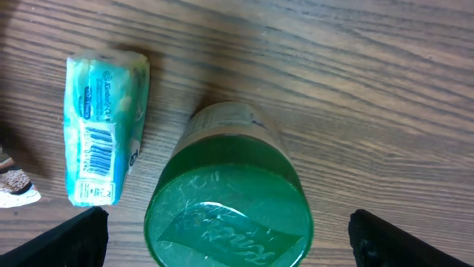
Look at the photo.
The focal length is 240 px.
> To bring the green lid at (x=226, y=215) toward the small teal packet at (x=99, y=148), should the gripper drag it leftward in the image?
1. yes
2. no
1
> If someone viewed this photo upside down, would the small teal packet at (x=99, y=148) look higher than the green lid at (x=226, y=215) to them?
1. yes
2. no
2
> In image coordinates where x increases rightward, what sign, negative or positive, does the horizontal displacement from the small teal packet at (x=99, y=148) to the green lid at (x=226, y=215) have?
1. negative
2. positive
2
